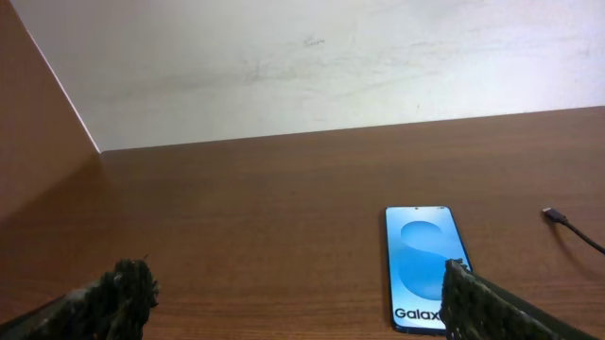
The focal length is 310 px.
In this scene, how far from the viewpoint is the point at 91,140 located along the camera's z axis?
2.290 ft

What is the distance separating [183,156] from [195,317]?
15.70 inches

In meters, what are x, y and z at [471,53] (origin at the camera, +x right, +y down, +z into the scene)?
(0.292, -0.204, 0.529)

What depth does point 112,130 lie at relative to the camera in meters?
0.68

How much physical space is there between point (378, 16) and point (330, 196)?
12.70 inches

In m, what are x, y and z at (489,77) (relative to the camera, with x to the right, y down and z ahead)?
(0.334, -0.167, 0.546)

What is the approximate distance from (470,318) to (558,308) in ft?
0.80

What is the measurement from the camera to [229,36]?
0.56m

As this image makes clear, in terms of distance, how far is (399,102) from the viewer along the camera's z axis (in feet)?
1.92

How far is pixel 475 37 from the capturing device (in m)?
0.52

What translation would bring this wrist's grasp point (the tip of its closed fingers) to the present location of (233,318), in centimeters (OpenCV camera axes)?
(-6.3, 10.3, 18.7)

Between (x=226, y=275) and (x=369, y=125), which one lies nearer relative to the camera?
(x=226, y=275)

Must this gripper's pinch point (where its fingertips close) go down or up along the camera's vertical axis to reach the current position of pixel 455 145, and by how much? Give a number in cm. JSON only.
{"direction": "up", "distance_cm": 7.4}

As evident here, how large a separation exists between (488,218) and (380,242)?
0.418 feet

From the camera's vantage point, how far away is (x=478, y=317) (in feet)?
0.26

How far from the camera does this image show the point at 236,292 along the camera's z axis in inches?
12.13

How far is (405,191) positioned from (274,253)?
19.5cm

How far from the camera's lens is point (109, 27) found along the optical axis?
22.51 inches

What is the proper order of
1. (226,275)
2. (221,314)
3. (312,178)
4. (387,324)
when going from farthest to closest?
(312,178) → (226,275) → (221,314) → (387,324)

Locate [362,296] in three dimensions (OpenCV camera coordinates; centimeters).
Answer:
(5.5, 11.6, 28.3)

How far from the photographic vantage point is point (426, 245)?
0.32m

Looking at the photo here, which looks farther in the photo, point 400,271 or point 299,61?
point 299,61

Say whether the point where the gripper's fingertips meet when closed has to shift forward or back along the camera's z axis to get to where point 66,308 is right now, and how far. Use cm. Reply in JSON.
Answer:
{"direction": "back", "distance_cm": 3.1}

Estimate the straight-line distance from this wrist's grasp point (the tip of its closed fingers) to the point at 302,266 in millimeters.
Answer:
240

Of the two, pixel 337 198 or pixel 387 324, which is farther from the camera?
pixel 337 198

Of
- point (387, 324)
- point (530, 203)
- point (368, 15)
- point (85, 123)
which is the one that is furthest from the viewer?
point (85, 123)

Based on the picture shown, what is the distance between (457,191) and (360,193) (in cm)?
12.4
